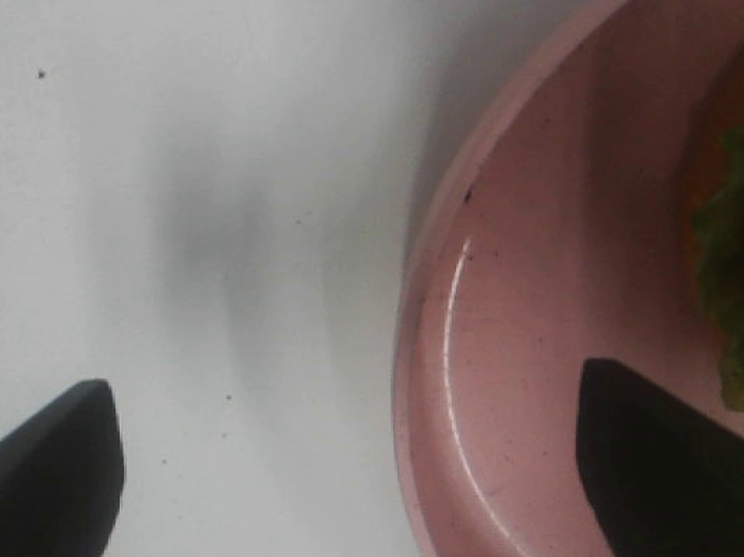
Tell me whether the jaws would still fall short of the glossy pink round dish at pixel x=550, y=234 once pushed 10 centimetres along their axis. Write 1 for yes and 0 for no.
0
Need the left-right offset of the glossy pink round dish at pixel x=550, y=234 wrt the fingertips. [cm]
5.1 centimetres to the right
